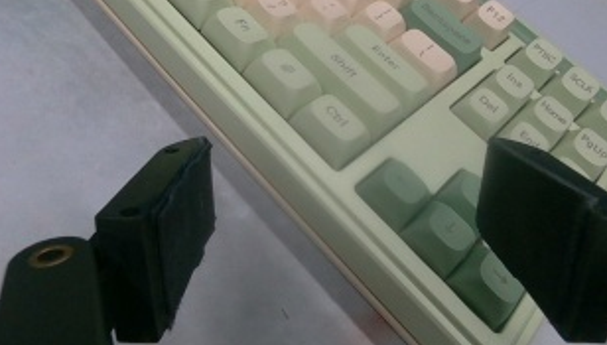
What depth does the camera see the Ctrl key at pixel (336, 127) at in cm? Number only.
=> 13.4
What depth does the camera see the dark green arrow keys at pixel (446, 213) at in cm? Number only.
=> 12.8
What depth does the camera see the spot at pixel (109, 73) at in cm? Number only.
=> 15.5
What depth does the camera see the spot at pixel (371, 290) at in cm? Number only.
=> 13.1
